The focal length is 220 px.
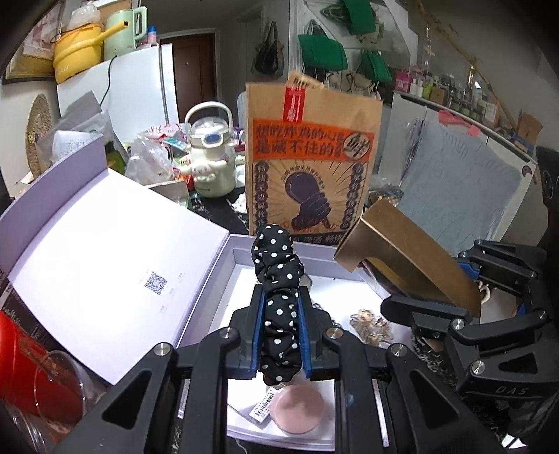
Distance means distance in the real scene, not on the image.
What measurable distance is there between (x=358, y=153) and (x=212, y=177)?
0.883 feet

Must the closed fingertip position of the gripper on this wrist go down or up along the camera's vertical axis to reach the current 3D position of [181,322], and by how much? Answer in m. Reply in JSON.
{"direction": "down", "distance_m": 0.046}

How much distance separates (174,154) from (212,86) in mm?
3370

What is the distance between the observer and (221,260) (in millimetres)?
251

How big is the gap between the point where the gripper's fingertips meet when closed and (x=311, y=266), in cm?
15.7

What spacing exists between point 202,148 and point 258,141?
8.39 inches

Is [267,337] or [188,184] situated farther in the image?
[188,184]

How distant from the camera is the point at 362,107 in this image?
0.181 m

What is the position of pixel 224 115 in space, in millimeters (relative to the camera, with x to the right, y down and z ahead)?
(-108, -239, 368)

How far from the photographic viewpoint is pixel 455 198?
1.844 feet

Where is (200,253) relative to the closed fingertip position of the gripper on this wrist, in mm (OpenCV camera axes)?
(-88, -15, 101)

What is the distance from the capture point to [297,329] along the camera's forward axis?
0.100 m

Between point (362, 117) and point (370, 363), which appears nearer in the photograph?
point (370, 363)

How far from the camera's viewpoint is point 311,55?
1219 mm

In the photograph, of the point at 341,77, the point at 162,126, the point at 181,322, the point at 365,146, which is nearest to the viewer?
the point at 181,322

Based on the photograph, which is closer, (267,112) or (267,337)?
(267,337)

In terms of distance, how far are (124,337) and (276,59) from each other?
2.214 metres

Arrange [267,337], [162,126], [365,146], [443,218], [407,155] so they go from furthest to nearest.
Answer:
[407,155] > [162,126] > [443,218] > [365,146] > [267,337]

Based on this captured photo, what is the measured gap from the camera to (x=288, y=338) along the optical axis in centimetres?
9.8

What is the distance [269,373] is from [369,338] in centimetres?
15.0

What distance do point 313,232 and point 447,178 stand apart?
2.163 ft

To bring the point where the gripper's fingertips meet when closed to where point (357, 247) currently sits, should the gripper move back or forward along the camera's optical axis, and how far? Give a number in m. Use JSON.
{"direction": "back", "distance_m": 0.020}

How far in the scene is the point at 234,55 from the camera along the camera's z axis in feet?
7.010

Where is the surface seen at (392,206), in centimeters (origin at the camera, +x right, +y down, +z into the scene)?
(7.4, -1.9, 12.4)

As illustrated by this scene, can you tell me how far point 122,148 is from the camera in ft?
1.293

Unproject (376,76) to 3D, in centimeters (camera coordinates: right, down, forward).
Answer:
(99.0, -162.3, 155.5)

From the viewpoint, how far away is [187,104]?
2843mm
